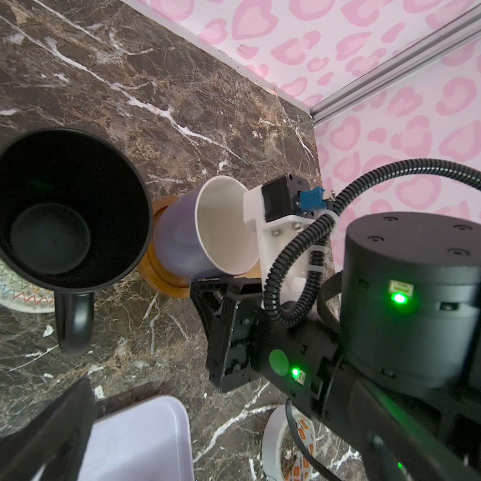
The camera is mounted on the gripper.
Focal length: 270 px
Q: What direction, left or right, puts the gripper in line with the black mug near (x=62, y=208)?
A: left
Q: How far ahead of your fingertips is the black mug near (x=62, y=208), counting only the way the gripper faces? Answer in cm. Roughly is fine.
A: 16
